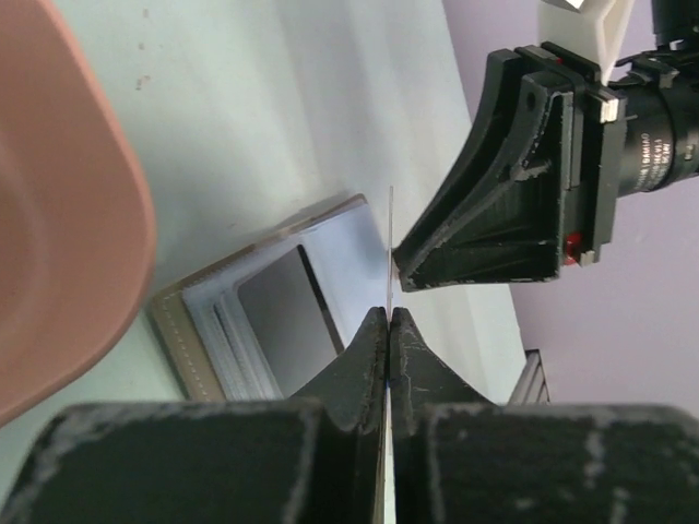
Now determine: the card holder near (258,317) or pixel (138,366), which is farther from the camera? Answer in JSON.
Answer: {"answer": "card holder near (258,317)"}
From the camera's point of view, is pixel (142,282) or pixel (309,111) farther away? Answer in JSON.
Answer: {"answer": "pixel (309,111)"}
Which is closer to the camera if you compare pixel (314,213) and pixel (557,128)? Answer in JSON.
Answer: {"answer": "pixel (557,128)"}
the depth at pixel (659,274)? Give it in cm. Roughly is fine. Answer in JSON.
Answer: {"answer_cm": 56}
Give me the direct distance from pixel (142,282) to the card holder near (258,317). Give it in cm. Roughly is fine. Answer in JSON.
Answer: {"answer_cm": 7}
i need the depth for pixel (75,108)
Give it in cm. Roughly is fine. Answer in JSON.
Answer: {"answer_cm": 11}
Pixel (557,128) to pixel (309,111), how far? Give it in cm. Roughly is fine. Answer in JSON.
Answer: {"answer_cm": 14}
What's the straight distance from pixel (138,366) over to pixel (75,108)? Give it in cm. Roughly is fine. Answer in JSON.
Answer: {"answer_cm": 8}
